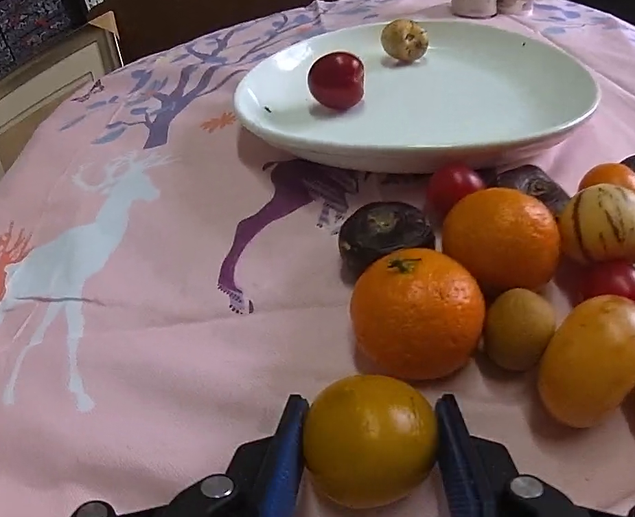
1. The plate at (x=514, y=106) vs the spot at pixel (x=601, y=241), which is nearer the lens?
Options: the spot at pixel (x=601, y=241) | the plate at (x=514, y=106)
the spot at pixel (x=601, y=241)
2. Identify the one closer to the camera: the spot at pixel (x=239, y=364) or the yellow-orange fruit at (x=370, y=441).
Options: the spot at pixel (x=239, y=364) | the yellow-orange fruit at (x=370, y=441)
the yellow-orange fruit at (x=370, y=441)
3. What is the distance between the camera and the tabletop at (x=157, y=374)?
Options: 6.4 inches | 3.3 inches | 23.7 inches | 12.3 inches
6.4 inches
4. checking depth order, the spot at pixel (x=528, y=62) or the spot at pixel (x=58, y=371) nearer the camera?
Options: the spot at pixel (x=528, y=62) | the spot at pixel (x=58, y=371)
the spot at pixel (x=58, y=371)
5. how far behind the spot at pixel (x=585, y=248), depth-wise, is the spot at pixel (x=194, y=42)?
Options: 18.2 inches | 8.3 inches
18.2 inches
